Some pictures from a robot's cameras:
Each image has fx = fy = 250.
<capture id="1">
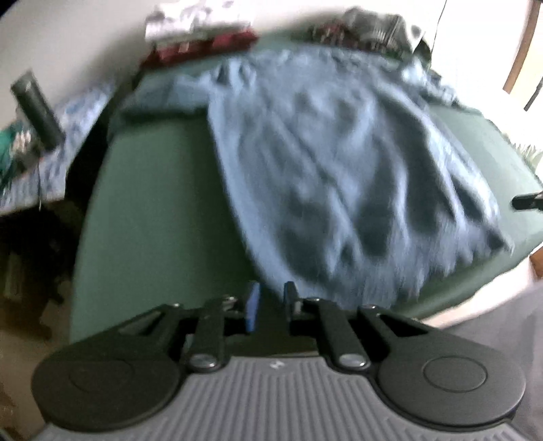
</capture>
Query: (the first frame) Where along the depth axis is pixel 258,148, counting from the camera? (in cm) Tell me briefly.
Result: The distance from the camera to pixel 258,148 is 30.3 centimeters.
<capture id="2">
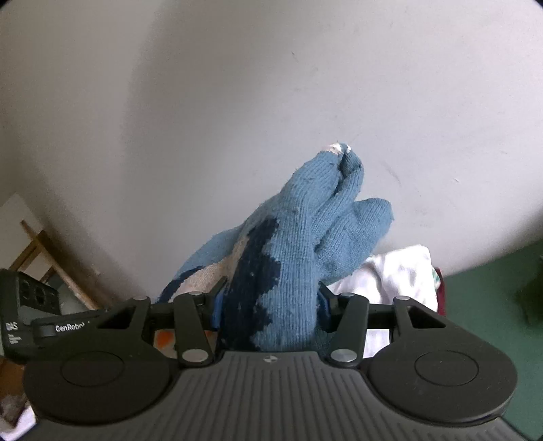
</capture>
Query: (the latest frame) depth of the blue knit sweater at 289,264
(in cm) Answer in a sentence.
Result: The camera is separated from the blue knit sweater at 289,264 by 9.4 centimeters.
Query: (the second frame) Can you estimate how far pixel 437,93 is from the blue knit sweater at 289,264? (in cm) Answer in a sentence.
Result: The blue knit sweater at 289,264 and pixel 437,93 sit about 24.9 centimeters from each other.
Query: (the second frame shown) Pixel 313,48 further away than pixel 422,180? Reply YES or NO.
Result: NO
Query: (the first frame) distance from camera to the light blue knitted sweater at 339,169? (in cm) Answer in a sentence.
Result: The light blue knitted sweater at 339,169 sits 28.4 centimeters from the camera.
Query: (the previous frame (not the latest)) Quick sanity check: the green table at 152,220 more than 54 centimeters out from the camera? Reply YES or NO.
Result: NO
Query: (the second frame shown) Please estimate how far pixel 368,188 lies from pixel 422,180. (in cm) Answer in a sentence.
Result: Measured in 3D, the distance from pixel 368,188 to pixel 422,180 is 7.4 centimeters.
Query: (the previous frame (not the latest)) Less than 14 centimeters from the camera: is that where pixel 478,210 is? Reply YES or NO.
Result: NO
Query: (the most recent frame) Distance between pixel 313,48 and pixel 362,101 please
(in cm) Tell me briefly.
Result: Straight-line distance, pixel 313,48 to pixel 362,101: 8.0 centimeters.
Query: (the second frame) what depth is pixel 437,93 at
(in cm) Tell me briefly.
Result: Along the camera's viewing axis, pixel 437,93 is 19.5 centimeters out.
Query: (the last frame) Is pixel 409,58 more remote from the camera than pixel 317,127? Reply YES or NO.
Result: NO
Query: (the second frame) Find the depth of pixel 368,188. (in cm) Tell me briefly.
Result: By my estimate, pixel 368,188 is 30.7 centimeters from the camera.
